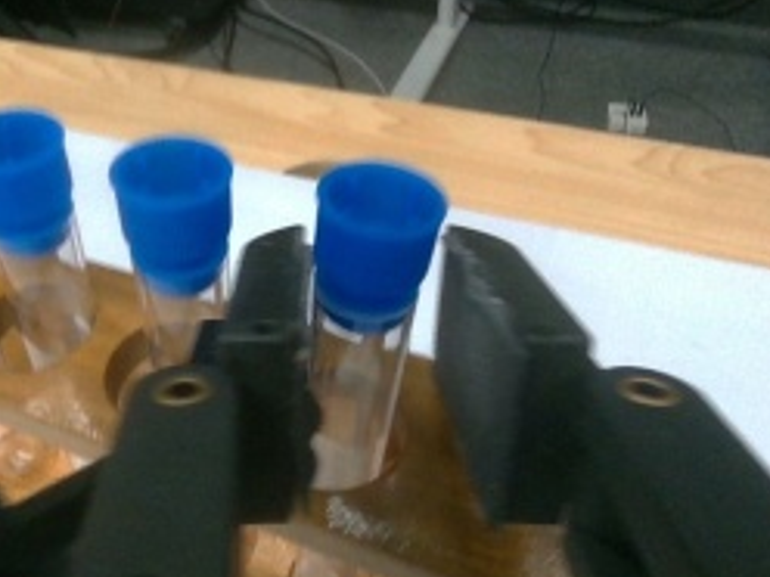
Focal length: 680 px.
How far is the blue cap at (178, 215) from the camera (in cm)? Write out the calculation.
Physical size ≈ 1.4 cm
Edges: (122, 215), (231, 215)
Size in pixels = 231 - 122 = 109 px
Depth = focal length · physical size / size in pixels = 680 · 1.4 / 109 = 8.7 cm
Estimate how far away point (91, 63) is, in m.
0.407
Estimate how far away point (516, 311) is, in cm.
7.5
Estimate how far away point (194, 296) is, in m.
0.084
